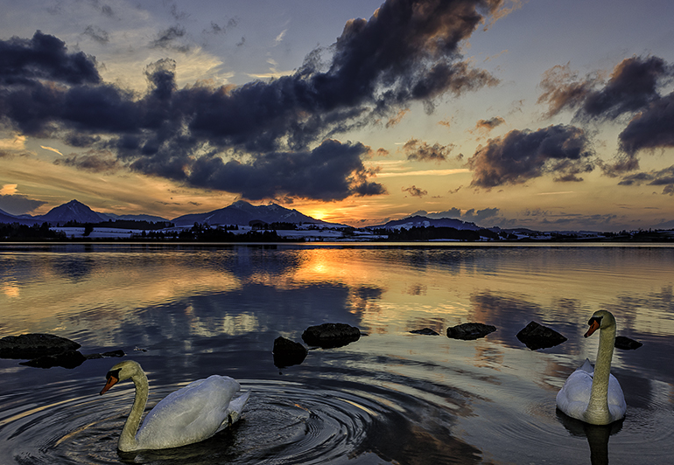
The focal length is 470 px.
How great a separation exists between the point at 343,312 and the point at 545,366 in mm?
12873

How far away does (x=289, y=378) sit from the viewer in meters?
12.6

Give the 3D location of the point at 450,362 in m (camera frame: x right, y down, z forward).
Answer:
(3.50, 4.03, 14.23)

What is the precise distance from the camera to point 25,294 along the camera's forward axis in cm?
3137

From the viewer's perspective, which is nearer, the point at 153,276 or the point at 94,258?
the point at 153,276

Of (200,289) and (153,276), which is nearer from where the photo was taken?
(200,289)

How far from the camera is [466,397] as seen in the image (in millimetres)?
10906

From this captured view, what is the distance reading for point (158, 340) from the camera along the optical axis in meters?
18.1

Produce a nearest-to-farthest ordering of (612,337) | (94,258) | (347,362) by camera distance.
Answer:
1. (612,337)
2. (347,362)
3. (94,258)

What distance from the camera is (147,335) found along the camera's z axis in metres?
19.1

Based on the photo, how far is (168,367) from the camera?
14034 millimetres

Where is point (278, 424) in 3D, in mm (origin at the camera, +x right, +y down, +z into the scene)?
(-1174, 3902, 9370)

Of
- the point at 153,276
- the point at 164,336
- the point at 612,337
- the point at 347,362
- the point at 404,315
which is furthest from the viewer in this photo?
the point at 153,276

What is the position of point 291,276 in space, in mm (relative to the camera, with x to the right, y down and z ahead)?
(-4615, 4651, 48224)

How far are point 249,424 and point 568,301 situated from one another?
25.1m

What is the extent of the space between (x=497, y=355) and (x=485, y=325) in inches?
161

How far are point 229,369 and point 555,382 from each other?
9.13 m

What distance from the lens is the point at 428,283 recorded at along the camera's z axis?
39.4 metres

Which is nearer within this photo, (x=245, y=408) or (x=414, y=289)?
(x=245, y=408)

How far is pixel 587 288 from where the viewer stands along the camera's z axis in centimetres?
3555

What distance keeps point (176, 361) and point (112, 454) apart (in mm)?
6836

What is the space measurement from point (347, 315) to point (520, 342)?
9.31 meters

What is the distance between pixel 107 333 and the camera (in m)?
19.4
